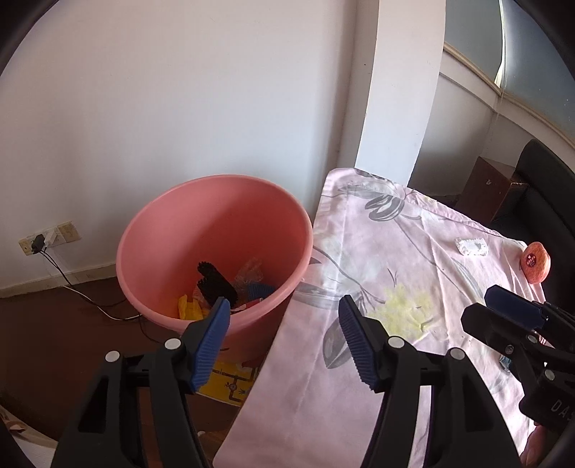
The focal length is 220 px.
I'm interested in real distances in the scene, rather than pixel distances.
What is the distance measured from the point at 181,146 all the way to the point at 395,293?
608mm

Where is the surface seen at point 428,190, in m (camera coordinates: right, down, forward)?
(0.895, -0.332, 1.156)

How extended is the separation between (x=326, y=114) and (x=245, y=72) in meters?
0.272

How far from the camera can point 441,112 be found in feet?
2.491

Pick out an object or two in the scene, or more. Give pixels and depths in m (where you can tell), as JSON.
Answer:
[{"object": "foam scrap", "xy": [472, 246], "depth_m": 0.265}, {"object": "pink bucket", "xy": [151, 230], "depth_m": 0.256}, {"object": "yellow printed box", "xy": [230, 385], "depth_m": 0.309}, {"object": "pillar", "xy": [399, 90], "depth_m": 0.447}, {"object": "brown cabinet", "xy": [492, 187]}, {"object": "cable", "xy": [58, 268]}]

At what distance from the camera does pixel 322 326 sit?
7.43 inches

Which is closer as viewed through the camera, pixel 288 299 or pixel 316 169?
pixel 288 299

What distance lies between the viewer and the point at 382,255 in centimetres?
26.0

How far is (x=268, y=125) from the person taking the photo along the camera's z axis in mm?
563

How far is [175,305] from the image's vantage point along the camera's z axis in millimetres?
314

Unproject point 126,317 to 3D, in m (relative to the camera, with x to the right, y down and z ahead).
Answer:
(-0.594, 0.275, 0.636)

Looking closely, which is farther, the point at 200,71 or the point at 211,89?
the point at 211,89

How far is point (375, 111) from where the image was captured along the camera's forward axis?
1.600 feet

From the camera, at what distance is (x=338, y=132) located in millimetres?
632

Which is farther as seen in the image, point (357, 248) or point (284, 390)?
point (357, 248)

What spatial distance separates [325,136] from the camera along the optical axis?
0.634m

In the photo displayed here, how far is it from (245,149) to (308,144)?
0.649 feet

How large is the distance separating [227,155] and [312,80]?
331mm
